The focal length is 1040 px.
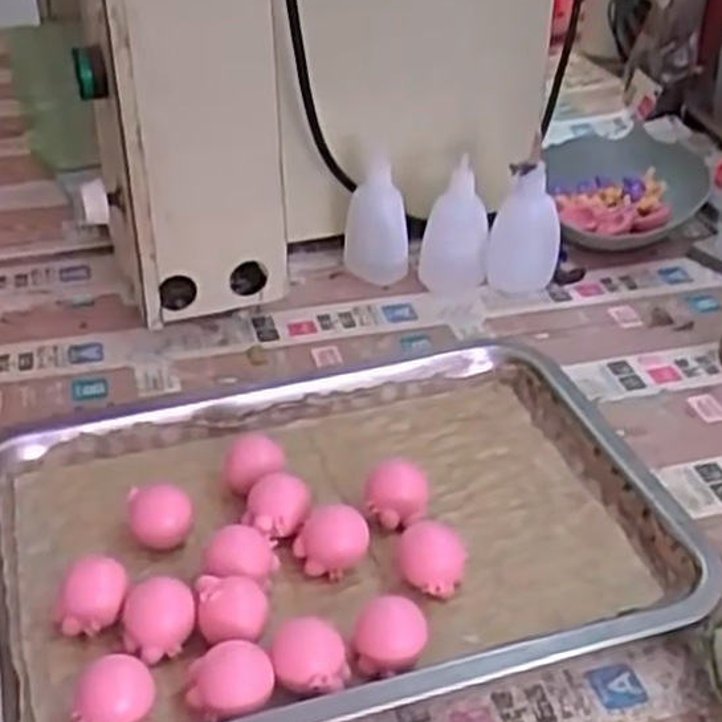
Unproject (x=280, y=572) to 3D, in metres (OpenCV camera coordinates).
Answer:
(-0.036, 0.093, 0.459)

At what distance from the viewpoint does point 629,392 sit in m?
0.58

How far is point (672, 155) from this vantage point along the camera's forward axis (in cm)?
77.2

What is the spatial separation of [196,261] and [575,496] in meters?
0.24

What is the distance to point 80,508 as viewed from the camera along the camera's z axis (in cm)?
49.3

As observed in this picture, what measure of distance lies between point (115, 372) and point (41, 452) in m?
0.09

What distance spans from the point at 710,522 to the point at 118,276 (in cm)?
39.0

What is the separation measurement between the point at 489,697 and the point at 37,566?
20.6cm

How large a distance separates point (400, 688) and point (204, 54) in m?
0.30

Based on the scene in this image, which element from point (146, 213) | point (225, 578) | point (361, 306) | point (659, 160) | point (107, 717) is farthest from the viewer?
point (659, 160)

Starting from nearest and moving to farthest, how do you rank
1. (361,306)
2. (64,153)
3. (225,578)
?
1. (225,578)
2. (361,306)
3. (64,153)

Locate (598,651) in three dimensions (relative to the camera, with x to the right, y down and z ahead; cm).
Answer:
(9.5, 11.7, 42.2)

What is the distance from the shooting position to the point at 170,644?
41.7 cm

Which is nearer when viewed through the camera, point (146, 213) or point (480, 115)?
point (146, 213)

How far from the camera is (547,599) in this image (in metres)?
0.46

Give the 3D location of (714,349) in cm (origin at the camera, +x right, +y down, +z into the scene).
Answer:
(20.6, -0.7, 61.2)

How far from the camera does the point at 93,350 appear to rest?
0.61 metres

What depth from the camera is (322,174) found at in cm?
67.0

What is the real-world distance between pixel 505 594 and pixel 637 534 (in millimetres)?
71

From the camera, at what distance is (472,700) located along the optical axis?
16.21 inches

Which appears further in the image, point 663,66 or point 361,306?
point 663,66

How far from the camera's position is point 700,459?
20.92 inches

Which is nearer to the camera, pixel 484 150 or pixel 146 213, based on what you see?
pixel 146 213
